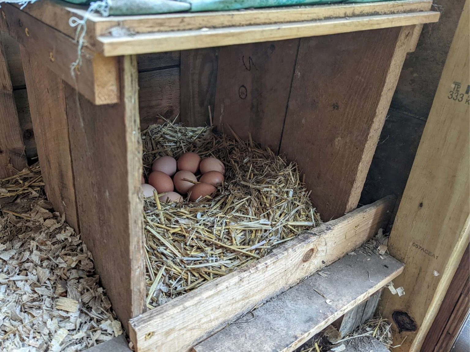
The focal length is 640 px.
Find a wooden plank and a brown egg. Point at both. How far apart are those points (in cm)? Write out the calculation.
Wooden plank: at (254, 34), depth ≈ 85.6 cm
Brown egg: at (200, 191), depth ≈ 124.4 cm
Gap across the image ≈ 23.7 cm
Depth gap = 124.4 - 85.6 = 38.8 cm
Distance = sqrt(gap across the image^2 + depth gap^2) = sqrt(23.7^2 + 38.8^2) = 45.5 cm
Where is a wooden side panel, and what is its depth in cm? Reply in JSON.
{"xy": [110, 189], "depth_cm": 92.6}
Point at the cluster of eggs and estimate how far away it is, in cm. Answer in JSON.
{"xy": [183, 177], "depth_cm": 128.2}
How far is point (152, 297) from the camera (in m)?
1.016
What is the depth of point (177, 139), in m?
1.403
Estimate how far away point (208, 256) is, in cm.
109.6
